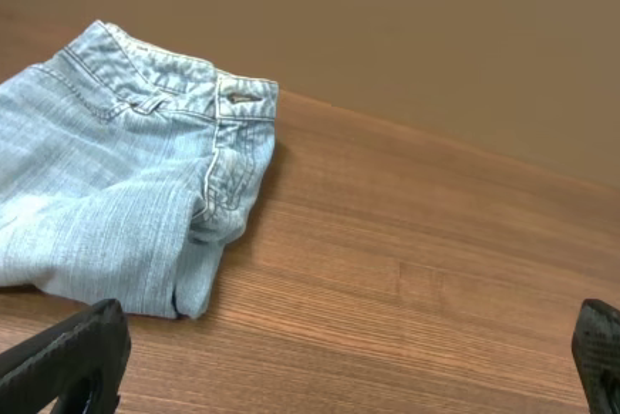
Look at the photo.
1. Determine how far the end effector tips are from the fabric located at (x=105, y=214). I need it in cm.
approximately 21.4 cm
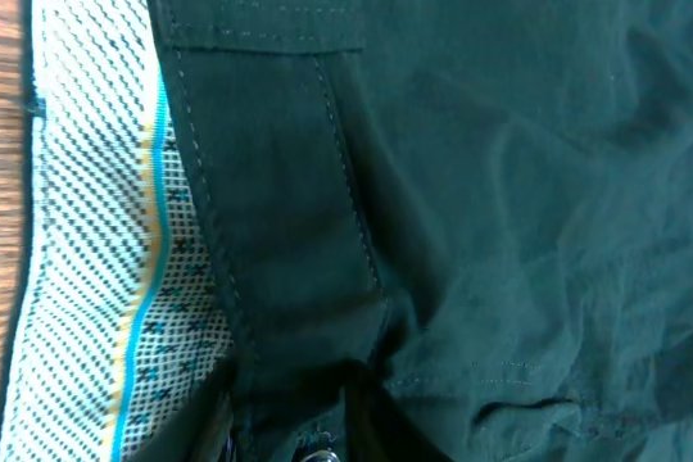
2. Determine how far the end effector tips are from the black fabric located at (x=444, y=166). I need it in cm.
approximately 7.3 cm
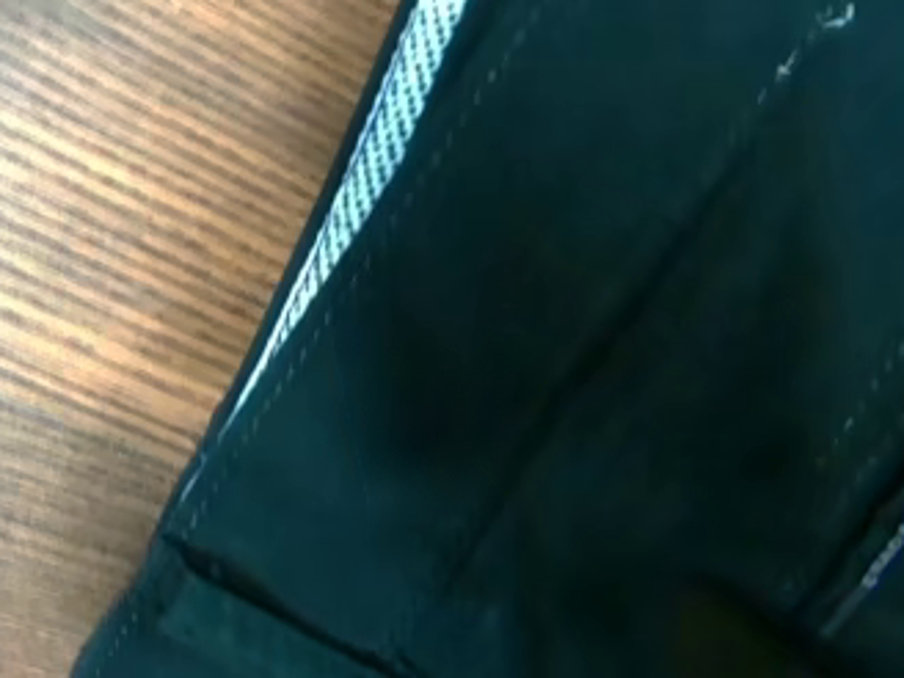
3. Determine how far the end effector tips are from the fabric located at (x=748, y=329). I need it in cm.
approximately 8.7 cm
